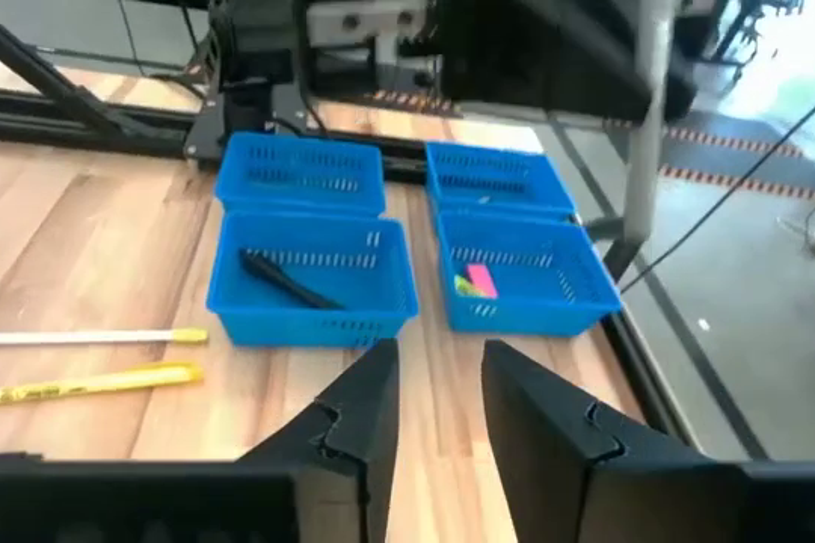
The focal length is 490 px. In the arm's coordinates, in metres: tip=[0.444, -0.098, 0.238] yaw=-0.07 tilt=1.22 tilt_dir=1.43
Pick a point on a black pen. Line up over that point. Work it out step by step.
Black pen: at (282, 281)
Where the gripper would land: below the picture
Gap right in the picture ~ -0.073 m
Gap up in the picture ~ 0.242 m
Picture right, in the arm's axes = (cos(yaw), sin(yaw)) = (cos(-0.07), sin(-0.07)) = (0.998, -0.070)
Picture up, in the arm's axes = (-sin(yaw), cos(yaw)) = (0.070, 0.998)
Move = gap right * picture right + gap up * picture up = -0.073 * (0.998, -0.070) + 0.242 * (0.070, 0.998) = (-0.056, 0.247) m
New position = tip + move = (0.444, -0.098) + (-0.056, 0.247) = (0.388, 0.149) m
Distance to move = sqrt((-0.056)**2 + 0.247**2) = 0.253 m
Lined up already (within 0.02 m)? 0.253 >= 0.02, so no
